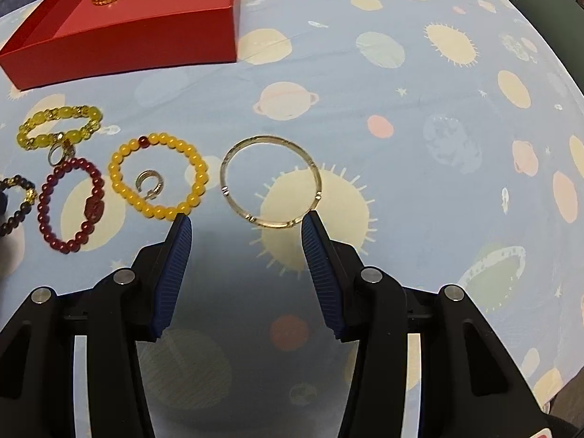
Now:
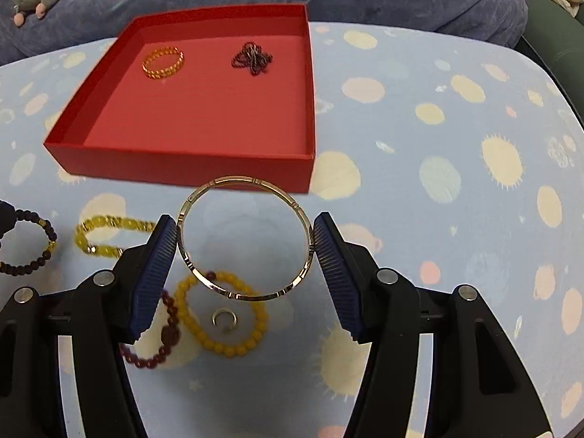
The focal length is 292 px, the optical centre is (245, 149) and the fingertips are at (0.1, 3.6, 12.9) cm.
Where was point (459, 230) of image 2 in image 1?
[409, 92]
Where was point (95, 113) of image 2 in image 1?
[46, 35]
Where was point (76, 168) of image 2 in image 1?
[25, 80]
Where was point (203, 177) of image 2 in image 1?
[135, 55]
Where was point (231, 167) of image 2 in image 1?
[157, 33]
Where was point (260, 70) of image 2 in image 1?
out of view
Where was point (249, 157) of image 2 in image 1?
[170, 15]
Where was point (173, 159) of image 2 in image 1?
[105, 36]
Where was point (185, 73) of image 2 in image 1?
out of view
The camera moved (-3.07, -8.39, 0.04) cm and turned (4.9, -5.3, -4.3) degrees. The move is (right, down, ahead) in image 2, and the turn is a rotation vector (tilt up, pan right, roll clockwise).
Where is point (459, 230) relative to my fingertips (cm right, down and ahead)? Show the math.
Match in image 1: (409, 92)
Lens distortion: too large to triangulate
Depth by eye ~ 18.4 cm
Right of the camera ~ 17.5 cm
Down from the camera ~ 6.7 cm
Offset = (right, down, depth) - fingertips = (17.5, 6.7, 18.4) - (0.1, 3.6, 12.9) = (17.4, 3.1, 5.5) cm
Would closing now pinch that exact spot? no
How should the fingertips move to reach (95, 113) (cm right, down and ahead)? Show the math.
Match in image 1: (46, 35)
Lens distortion: too large to triangulate
Depth by eye ~ 30.0 cm
Right of the camera ~ -17.1 cm
Down from the camera ~ -4.1 cm
Offset = (right, down, depth) - fingertips = (-17.1, -4.1, 30.0) - (0.1, 3.6, 12.9) = (-17.2, -7.7, 17.1) cm
Would closing now pinch that exact spot? no
